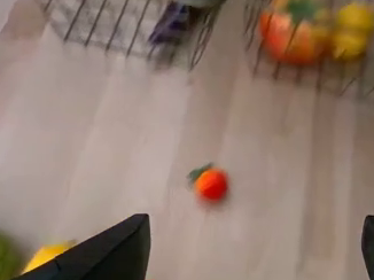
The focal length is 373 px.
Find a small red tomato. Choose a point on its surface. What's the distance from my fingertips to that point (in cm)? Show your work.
Where the fingertips would meet: at (247, 235), depth ≈ 11.0 cm
Small red tomato: at (210, 183), depth ≈ 34.7 cm
Forward = object depth - fingertip depth = 34.7 - 11.0 = 23.7 cm
Right of the fingertips ≈ -1.3 cm
Down from the fingertips ≈ -0.7 cm
Distance = sqrt(forward^2 + right^2 + down^2) = sqrt(23.7^2 + (-1.3)^2 + (-0.7)^2) = 23.7 cm
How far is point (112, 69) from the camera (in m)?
0.42
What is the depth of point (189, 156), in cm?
38.6
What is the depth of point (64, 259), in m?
0.08
